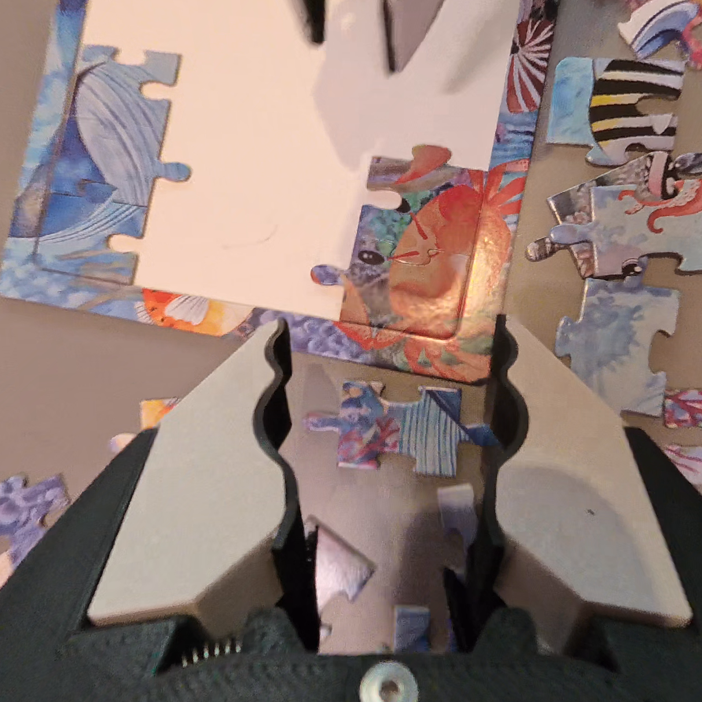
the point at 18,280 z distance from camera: 22.1 cm
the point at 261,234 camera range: 20.0 cm
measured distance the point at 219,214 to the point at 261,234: 2.1 cm
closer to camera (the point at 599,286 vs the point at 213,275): the point at 599,286
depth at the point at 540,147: 17.8 cm
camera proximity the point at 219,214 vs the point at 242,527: the point at 242,527
